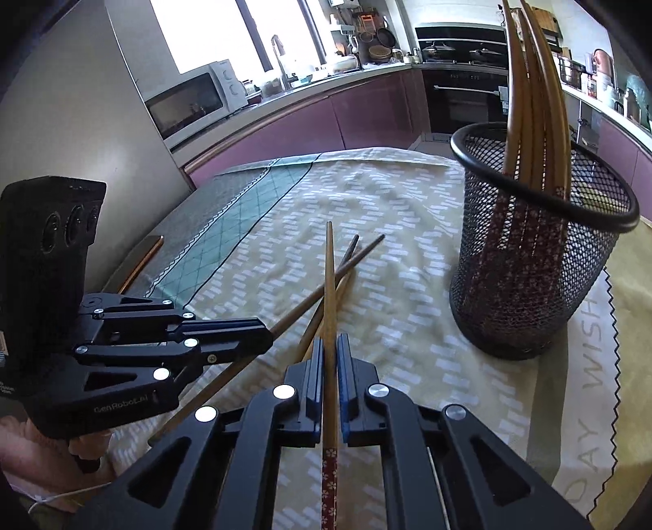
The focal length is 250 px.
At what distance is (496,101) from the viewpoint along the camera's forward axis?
1.252 m

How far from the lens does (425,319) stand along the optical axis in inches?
5.36

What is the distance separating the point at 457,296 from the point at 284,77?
1.620m

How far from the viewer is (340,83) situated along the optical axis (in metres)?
0.886

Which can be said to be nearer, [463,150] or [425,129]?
[463,150]

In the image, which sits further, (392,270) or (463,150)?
(392,270)

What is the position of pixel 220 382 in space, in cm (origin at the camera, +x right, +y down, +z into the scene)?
(-6.3, 5.9, 13.0)

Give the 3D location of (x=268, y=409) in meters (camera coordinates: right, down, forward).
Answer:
(-0.018, 0.039, 0.069)

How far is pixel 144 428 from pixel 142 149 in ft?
1.601

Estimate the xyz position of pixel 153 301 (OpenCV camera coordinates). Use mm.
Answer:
(-119, 13, 141)

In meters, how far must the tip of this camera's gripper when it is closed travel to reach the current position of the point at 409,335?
0.046

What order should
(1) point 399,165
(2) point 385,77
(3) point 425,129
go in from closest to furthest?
(1) point 399,165, (2) point 385,77, (3) point 425,129

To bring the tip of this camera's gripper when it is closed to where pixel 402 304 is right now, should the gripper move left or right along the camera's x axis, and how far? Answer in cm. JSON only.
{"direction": "right", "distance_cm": 4.5}

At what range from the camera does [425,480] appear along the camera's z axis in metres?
0.041

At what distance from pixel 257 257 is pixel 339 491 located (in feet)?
0.631

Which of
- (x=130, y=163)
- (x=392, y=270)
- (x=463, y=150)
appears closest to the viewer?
(x=463, y=150)

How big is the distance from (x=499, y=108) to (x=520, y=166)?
2.219 m

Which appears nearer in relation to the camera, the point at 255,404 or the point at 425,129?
the point at 255,404

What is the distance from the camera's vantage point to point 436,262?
160mm

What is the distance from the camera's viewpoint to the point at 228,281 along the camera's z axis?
0.210m

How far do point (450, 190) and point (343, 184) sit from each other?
0.380 ft

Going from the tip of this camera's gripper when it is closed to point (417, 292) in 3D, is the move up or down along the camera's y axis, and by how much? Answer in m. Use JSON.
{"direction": "up", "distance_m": 0.030}

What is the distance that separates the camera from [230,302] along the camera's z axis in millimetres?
192

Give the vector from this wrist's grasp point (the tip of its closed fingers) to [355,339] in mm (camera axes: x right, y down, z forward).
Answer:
(15, -3, 12)

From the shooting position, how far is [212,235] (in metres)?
0.274

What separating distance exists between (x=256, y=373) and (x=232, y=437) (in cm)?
8.2

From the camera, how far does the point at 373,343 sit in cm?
13.7
